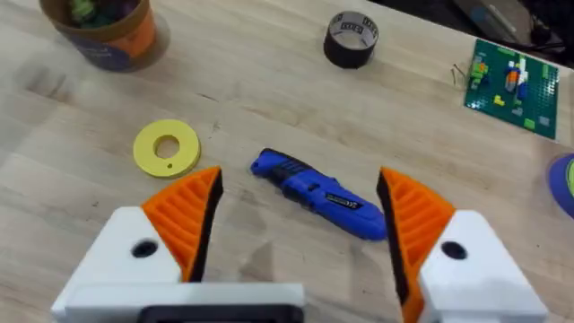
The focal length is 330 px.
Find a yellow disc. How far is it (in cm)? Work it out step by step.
Location: (162, 167)
Endpoints: (134, 148), (199, 148)
Apparent span = 199 - 134 = 65 px
True span ~ 8.9 cm
Distance from the camera = focal length * true span / apparent span = 330 * 8.9 / 65 = 45.2 cm
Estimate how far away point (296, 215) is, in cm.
46.0
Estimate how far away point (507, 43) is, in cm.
181.7
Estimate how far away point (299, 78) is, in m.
0.548
